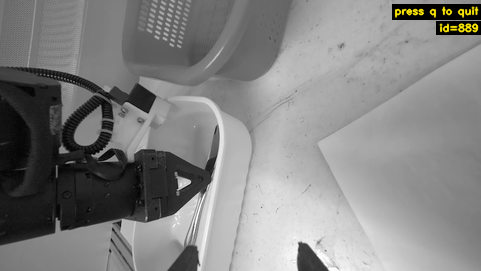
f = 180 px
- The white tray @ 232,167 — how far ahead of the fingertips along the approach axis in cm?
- Around 9.4 cm forward.
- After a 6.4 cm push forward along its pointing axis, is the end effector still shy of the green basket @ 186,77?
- Yes.
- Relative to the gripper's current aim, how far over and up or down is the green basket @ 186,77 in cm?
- It needs 4.8 cm to the left and 7.2 cm up.
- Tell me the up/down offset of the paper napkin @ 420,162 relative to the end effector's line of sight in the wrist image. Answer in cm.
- 2.3 cm up.
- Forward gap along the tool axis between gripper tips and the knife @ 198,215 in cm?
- Approximately 14.4 cm.
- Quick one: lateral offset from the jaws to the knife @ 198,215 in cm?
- Maybe 6.9 cm to the left.
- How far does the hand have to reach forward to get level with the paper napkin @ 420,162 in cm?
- Approx. 4.9 cm.
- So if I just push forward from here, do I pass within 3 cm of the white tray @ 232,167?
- Yes.
